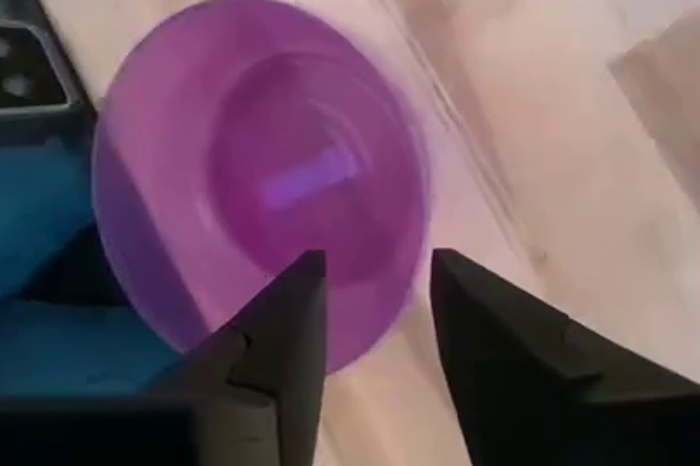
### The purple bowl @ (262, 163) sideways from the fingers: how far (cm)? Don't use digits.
Four centimetres to the left.

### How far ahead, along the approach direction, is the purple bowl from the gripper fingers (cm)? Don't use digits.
Eleven centimetres.

